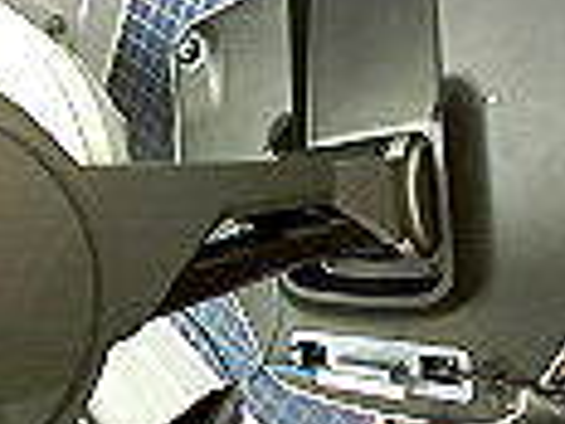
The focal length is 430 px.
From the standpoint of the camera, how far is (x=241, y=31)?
2.014ft

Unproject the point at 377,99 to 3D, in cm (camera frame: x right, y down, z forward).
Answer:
(11.7, -13.7, 51.7)

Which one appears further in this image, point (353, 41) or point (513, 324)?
point (353, 41)

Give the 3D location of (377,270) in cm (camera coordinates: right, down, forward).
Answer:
(11.2, 6.9, 49.2)

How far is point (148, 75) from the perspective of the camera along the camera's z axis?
1.176m

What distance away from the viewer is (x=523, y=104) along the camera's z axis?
39.4 cm

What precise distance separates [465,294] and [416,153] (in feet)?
0.502

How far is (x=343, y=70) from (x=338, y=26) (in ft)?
0.213

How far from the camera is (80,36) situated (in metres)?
1.160

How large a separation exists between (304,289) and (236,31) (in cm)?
38.2

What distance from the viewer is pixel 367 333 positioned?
18.80 inches

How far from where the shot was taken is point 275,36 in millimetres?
577

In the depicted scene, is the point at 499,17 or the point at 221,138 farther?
the point at 221,138

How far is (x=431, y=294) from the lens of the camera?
40.9 cm

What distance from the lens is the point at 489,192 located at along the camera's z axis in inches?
16.08

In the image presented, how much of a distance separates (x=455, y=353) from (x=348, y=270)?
0.503 feet

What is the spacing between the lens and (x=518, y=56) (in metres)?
0.398

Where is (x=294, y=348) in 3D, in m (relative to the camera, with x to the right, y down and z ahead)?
(0.016, 0.173, 0.537)

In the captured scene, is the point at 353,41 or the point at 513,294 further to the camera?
the point at 353,41

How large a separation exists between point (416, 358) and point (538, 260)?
157 mm

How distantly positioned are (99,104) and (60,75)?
6.4cm
